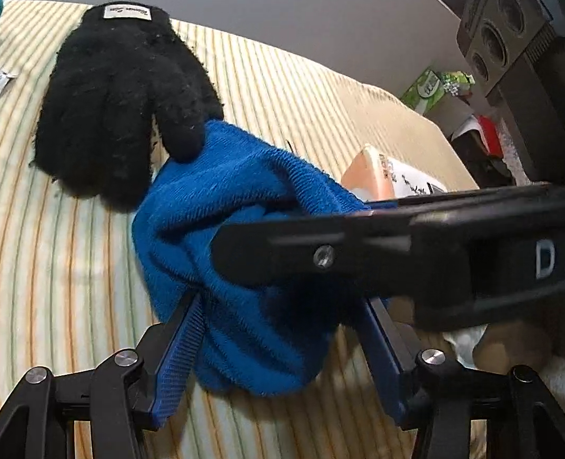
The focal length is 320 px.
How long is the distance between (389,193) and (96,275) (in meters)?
0.161

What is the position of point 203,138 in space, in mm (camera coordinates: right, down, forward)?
(-40, -45, 155)

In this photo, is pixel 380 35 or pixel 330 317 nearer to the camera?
pixel 330 317

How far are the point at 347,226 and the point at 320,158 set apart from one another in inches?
7.26

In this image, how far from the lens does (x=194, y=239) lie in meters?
0.107

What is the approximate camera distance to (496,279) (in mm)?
44

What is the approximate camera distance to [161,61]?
0.176 m

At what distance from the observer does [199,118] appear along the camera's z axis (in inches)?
6.25

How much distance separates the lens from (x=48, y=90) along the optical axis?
137 mm

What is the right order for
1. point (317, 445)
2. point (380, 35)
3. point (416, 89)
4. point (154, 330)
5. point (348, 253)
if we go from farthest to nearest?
point (416, 89) > point (380, 35) > point (317, 445) > point (154, 330) > point (348, 253)

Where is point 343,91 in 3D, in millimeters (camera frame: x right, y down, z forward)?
(70, -157, 344)

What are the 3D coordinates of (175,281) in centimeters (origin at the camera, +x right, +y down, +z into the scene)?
(-3.9, 1.9, 11.2)

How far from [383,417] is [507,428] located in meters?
0.113

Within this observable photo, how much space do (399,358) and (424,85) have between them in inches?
38.45

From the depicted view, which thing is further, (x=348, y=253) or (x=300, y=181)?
(x=300, y=181)

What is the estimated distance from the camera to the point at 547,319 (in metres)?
0.070

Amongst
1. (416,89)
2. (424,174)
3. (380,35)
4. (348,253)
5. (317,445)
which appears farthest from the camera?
(416,89)

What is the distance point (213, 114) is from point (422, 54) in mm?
850

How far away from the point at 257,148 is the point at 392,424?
0.166m

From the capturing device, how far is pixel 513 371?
2.59 inches

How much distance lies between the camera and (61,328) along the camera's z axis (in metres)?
0.104

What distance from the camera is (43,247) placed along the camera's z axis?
0.115m

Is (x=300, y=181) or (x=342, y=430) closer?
(x=300, y=181)
